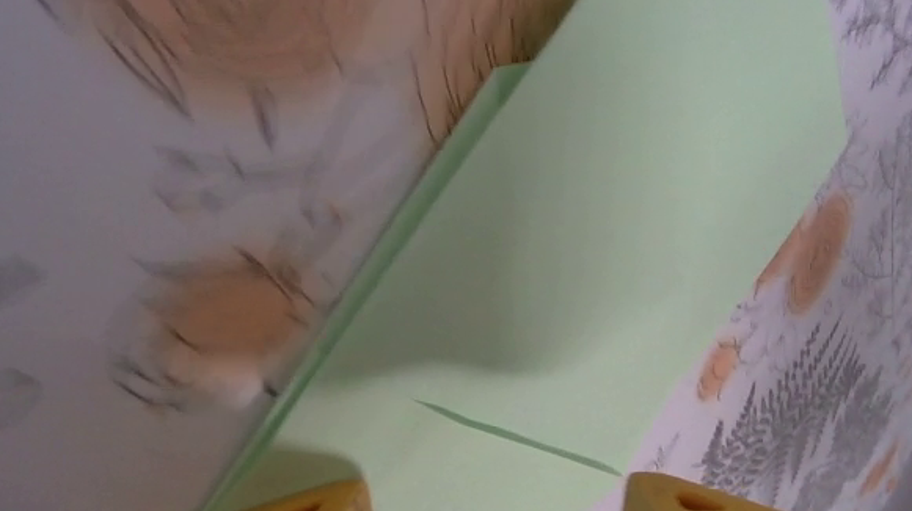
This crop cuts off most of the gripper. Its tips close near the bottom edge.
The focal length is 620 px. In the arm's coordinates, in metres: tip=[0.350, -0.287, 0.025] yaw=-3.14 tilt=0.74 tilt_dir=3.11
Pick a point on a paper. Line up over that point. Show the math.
Paper: pixel (669, 135)
Where the gripper would land: (436, 456)
Error right in the picture: about 0.056 m
Error up in the picture: about 0.044 m
Picture right, in the arm's axes = (cos(yaw), sin(yaw)) = (cos(-3.14), sin(-3.14)) = (-1.000, -0.002)
Picture up, in the arm's axes = (-sin(yaw), cos(yaw)) = (0.002, -1.000)
Move = error right * picture right + error up * picture up = 0.056 * (-1.000, -0.002) + 0.044 * (0.002, -1.000) = (-0.056, -0.044) m
New position = tip + move = (0.350, -0.287) + (-0.056, -0.044) = (0.294, -0.331) m
Distance to move = sqrt((-0.056)^2 + (-0.044)^2) = 0.071 m
Lined up before moving (within 0.02 m)? 0.071 >= 0.02, so no
